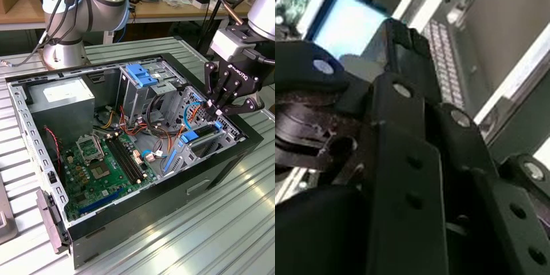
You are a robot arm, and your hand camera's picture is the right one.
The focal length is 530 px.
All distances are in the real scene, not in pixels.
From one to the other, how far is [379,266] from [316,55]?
6.0 centimetres

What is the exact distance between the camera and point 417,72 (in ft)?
0.47

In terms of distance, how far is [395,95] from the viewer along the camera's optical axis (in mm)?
119

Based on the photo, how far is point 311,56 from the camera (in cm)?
11.4

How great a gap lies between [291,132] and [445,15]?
26.4cm

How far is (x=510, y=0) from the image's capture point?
0.966ft

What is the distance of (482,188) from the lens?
10.3cm

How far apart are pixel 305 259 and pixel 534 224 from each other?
0.04 metres

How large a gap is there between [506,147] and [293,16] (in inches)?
7.49

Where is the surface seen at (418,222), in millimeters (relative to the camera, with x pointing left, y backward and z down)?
(-1, -82, 13)

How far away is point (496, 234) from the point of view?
0.09 meters

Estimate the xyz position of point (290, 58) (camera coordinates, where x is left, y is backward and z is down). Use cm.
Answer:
(2.6, -10.8, -1.7)

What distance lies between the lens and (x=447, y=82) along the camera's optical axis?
27.9 cm

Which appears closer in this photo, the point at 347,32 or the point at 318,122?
the point at 318,122

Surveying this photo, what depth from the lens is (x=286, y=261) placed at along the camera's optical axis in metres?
0.07

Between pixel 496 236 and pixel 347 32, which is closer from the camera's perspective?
pixel 496 236

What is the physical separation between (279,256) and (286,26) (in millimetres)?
287

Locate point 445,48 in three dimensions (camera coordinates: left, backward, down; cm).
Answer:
(-1.9, -31.4, -5.3)

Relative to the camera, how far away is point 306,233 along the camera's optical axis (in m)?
0.08
